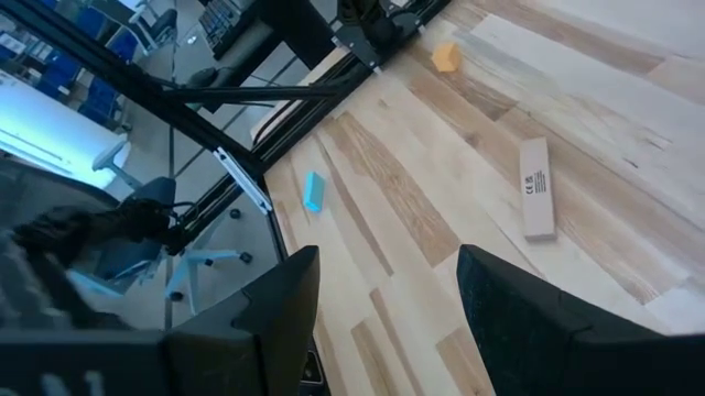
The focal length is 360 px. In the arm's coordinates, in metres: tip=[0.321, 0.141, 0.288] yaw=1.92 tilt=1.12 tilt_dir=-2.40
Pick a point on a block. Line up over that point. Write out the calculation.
Block: at (537, 196)
Going straight down, the gripper lands at: (583, 384)
Offset right in the picture: about 0.016 m (as if seen from straight overhead; perspective puts the point's pixel left of the landing spot)
Offset up in the picture: about 0.179 m
Picture right, in the arm's axes = (cos(yaw), sin(yaw)) = (cos(1.92), sin(1.92)) = (-0.342, 0.940)
Picture up, in the arm's axes = (-sin(yaw), cos(yaw)) = (-0.940, -0.342)
Move = offset right * picture right + offset up * picture up = 0.016 * (-0.342, 0.940) + 0.179 * (-0.940, -0.342) = (-0.174, -0.046) m
Goal = tip + move = (0.321, 0.141) + (-0.174, -0.046) = (0.147, 0.095) m
Length of the move = sqrt((-0.174)^2 + (-0.046)^2) = 0.180 m
Lined up before the move (within 0.02 m)? 0.180 >= 0.02, so no
